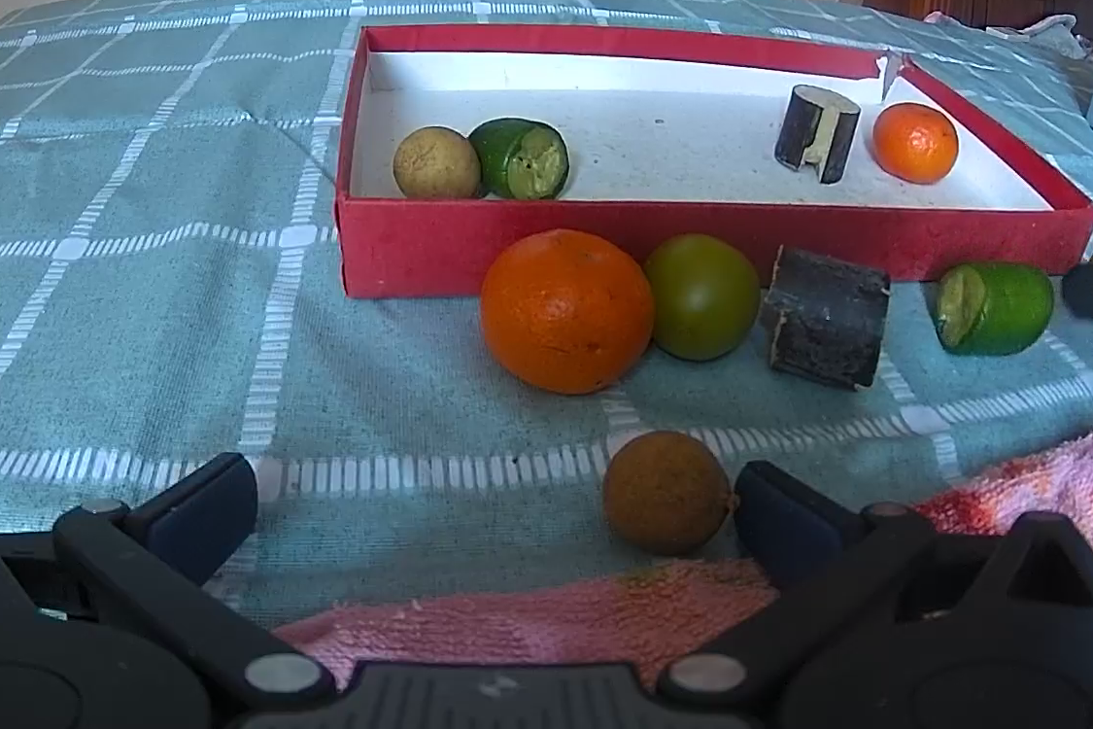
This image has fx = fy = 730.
Question: To drag the small brown fruit at pixel (431, 163) away from the brown rough-skinned round fruit at pixel (664, 488), should I pull it leftward in the picture?
Answer: yes

Question: If the two objects were slid sideways until they lined up along the camera's line of sight, which would be blocked from view, the small brown fruit at pixel (431, 163) or the brown rough-skinned round fruit at pixel (664, 488)?
Answer: the small brown fruit

Question: Interpolating halfway from the brown rough-skinned round fruit at pixel (664, 488) toward the small brown fruit at pixel (431, 163), is the new point to the right or left of where you started?
Answer: left

Question: Starting at the camera, which would the arm touch after the shorter straight move, the brown rough-skinned round fruit at pixel (664, 488) or the small brown fruit at pixel (431, 163)?
Answer: the brown rough-skinned round fruit

